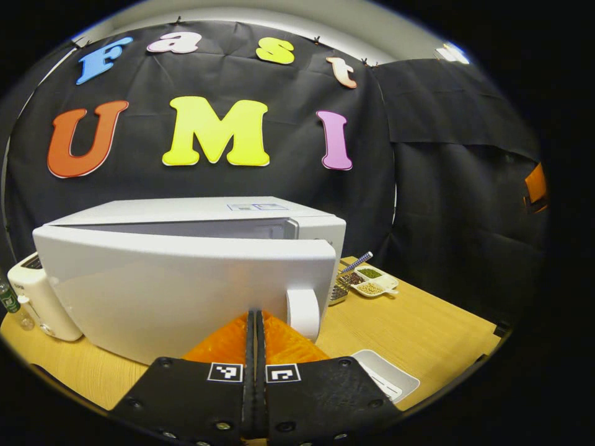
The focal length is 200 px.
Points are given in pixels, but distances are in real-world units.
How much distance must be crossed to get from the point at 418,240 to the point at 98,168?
4.202 ft

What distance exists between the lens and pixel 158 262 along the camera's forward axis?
0.10 metres

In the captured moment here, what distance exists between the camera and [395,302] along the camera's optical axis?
0.41 metres

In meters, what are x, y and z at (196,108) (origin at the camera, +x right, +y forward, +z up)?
(-0.298, 0.468, 0.419)

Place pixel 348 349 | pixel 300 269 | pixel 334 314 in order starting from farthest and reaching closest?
pixel 334 314 > pixel 348 349 > pixel 300 269

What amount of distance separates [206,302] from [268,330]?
0.157 ft

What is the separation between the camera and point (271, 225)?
0.22 m

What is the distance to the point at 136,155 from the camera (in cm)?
39.5

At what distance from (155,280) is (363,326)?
0.38 meters

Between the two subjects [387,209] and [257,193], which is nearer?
[257,193]

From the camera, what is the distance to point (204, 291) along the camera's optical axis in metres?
0.11

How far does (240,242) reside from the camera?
0.407 ft

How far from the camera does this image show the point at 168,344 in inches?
4.43

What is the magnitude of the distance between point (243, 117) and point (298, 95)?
26.4 centimetres

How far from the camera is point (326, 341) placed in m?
0.29

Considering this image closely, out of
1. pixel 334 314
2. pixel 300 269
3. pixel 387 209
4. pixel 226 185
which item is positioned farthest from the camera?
pixel 387 209

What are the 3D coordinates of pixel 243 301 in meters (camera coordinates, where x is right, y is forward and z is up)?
(-0.036, 0.123, -0.063)

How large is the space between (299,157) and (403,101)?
74.7cm

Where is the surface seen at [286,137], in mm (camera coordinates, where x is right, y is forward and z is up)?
(-29, 641, 344)

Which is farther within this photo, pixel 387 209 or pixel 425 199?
pixel 387 209

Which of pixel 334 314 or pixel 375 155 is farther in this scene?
pixel 375 155

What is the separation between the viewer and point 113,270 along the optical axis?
0.288 ft

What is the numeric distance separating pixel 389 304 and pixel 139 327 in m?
0.49
